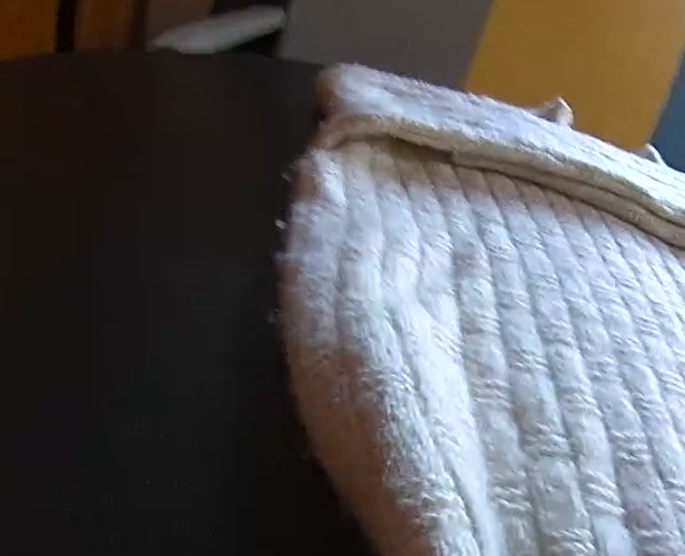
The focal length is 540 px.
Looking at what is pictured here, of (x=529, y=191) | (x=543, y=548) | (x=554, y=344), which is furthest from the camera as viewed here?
(x=529, y=191)

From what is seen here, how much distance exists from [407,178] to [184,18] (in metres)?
1.43

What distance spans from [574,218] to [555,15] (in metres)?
0.85

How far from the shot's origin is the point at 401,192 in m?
0.28

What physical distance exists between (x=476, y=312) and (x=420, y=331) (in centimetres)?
3.7

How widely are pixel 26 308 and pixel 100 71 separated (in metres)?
0.40

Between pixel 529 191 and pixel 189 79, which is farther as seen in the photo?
pixel 189 79

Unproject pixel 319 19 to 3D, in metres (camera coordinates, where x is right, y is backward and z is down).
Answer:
(-0.073, -1.067, -0.554)

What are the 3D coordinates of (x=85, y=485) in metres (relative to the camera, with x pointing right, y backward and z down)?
(-0.080, -0.142, 0.055)

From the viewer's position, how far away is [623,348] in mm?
208

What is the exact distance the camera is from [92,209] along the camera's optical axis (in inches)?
10.78

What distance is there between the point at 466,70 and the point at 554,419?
1.00 metres

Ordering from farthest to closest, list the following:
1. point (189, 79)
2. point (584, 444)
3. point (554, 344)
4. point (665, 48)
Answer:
1. point (665, 48)
2. point (189, 79)
3. point (554, 344)
4. point (584, 444)

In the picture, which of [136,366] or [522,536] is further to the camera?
[136,366]

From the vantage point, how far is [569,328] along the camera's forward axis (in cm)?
21.1

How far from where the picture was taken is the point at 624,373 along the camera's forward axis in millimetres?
194

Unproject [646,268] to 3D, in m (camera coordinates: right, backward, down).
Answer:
(0.170, -0.278, -0.013)

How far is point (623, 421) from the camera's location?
171 millimetres

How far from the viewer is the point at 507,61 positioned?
100.2 centimetres

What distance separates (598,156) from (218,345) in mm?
298

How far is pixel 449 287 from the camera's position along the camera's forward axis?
218mm

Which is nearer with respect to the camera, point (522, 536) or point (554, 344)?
point (522, 536)

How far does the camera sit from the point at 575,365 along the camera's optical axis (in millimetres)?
191
